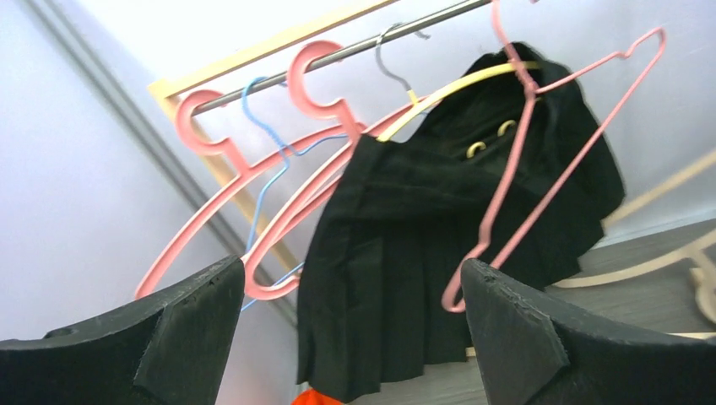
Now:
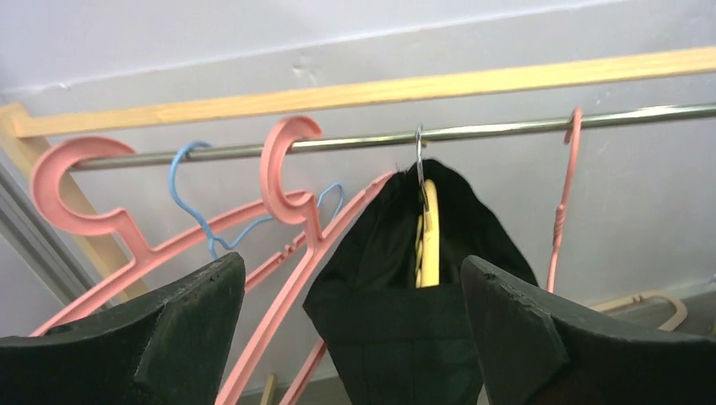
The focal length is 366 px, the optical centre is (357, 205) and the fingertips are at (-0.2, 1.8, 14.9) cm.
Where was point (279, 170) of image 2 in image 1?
[303, 83]
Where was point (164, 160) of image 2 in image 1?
[240, 92]
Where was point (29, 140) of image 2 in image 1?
[170, 98]
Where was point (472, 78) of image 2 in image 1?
out of view
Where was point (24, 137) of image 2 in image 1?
[167, 97]
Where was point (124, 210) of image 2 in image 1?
[228, 137]
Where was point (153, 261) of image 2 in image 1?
[251, 175]
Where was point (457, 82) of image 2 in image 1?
out of view
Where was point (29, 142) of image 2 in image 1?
[171, 99]
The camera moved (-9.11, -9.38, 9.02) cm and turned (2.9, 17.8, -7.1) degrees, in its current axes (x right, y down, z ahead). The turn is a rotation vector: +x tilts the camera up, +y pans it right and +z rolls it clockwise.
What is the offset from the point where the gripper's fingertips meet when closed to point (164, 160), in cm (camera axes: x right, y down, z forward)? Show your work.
Match in image 1: (240, 92)
Lens distortion: small
With the camera's turn undone = (240, 92) rotated by (-2.9, -17.8, 7.1) degrees = (117, 73)
Disparity in y = 73 − 160 = -87 px
Pixels from centre = 73 − 205 = -132 px
Depth = (focal length × move down − pixels from centre × move ahead) / disparity = (366 × (-9.38) − (-132) × 9.02) / (-87) = (-3433.08 − (-1190.64)) / (-87) = -2242.44 / (-87) = 25.8 cm
Right of the camera ≈ -13.8 cm
Down from the camera ≈ -3.1 cm
Offset = (right, down, depth) − fingertips = (-13.8, -3.1, 25.8) − (-0.2, 1.8, 14.9) = (-13.6, -4.9, 10.9) cm
Between the fingers? no
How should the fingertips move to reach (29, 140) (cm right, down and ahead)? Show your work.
Match in image 1: (170, 98)
Lens distortion: small
With the camera's turn undone = (170, 98) rotated by (-2.9, -17.8, 7.1) degrees = (18, 59)
Disparity in y = 59 − 140 = -81 px
Pixels from centre = 59 − 205 = -146 px
Depth = (focal length × move down − pixels from centre × move ahead) / disparity = (366 × (-9.38) − (-146) × 9.02) / (-81) = (-3433.08 − (-1316.92)) / (-81) = -2116.16 / (-81) = 26.1 cm
Right of the camera ≈ -23.8 cm
Down from the camera ≈ -4.7 cm
Offset = (right, down, depth) − fingertips = (-23.8, -4.7, 26.1) − (-0.2, 1.8, 14.9) = (-23.6, -6.5, 11.2) cm
Between the fingers? no
